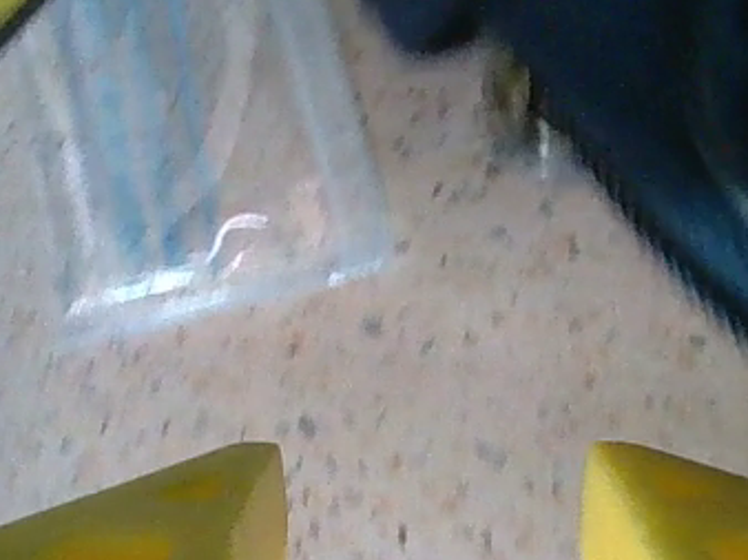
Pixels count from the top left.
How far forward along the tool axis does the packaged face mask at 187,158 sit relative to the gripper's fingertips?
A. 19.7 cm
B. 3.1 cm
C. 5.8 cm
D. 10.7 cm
D
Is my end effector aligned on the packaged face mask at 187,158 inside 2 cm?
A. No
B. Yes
A
